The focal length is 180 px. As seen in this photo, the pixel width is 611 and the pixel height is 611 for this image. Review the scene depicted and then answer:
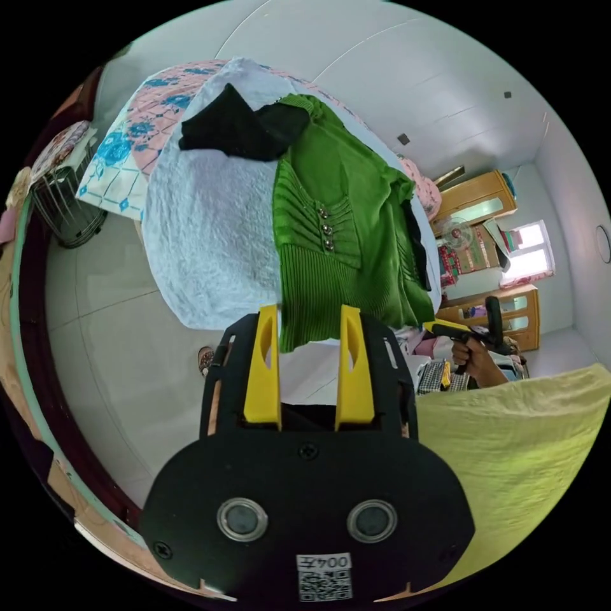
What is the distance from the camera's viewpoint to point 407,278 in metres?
0.35

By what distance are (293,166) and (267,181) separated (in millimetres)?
58

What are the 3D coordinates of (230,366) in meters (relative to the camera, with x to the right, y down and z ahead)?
(-0.036, 0.026, 0.077)

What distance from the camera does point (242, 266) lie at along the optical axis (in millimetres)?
151

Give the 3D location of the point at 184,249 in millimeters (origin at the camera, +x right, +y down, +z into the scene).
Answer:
(-103, -50, 125)

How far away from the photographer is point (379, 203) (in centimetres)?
34.7

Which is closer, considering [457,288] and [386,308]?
[386,308]

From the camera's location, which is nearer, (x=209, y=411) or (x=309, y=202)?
(x=209, y=411)

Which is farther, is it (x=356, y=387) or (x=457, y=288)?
(x=457, y=288)

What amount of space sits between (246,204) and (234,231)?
0.04 meters

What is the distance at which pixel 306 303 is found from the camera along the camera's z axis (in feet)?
0.57

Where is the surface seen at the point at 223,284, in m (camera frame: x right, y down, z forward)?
(-0.076, -0.023, 0.151)

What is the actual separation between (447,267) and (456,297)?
0.80 meters

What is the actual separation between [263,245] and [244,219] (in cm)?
3.2

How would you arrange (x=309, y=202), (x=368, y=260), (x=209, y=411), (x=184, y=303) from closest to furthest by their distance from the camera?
(x=209, y=411), (x=184, y=303), (x=309, y=202), (x=368, y=260)

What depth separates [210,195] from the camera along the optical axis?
0.13 metres

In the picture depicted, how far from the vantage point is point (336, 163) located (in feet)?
0.92

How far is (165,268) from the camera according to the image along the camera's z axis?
127 mm

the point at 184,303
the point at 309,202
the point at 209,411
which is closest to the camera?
the point at 209,411

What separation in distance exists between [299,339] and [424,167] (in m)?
2.42

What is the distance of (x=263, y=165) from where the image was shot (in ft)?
0.60

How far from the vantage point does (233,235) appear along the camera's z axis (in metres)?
0.15

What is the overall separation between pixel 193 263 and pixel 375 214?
13.33 inches
